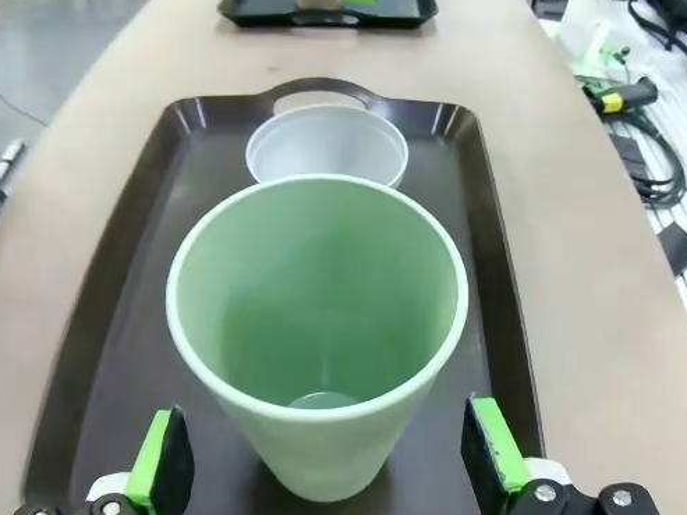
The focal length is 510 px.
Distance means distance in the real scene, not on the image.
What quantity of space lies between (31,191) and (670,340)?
56.2 centimetres

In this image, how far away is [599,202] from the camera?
409mm

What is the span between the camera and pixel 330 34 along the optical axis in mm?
594

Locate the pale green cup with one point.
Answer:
(318, 331)

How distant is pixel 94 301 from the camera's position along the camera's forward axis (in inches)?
12.30

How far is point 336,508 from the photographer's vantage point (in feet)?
0.82

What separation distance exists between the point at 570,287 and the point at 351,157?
0.635ft

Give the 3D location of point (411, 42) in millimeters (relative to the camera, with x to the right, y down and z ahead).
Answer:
(82, -266, 582)

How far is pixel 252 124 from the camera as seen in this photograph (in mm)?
461

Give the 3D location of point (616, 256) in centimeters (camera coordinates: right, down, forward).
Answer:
(22.1, -0.2, 37.0)

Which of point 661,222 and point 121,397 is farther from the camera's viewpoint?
point 661,222

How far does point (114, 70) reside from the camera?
0.55 m

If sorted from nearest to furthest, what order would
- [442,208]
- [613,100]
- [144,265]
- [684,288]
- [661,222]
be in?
1. [144,265]
2. [442,208]
3. [684,288]
4. [661,222]
5. [613,100]

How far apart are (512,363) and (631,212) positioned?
220 millimetres

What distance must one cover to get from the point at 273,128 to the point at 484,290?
197mm

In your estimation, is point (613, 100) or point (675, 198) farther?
point (613, 100)

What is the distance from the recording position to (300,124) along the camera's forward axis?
38.6 cm

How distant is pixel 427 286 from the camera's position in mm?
147
